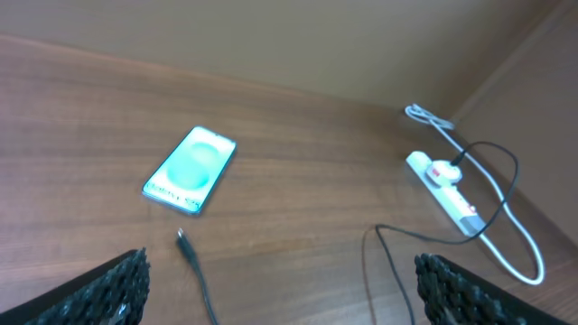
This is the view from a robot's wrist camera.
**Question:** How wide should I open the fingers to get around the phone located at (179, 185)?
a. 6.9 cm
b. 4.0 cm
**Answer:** a. 6.9 cm

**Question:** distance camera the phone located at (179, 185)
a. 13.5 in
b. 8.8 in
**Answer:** a. 13.5 in

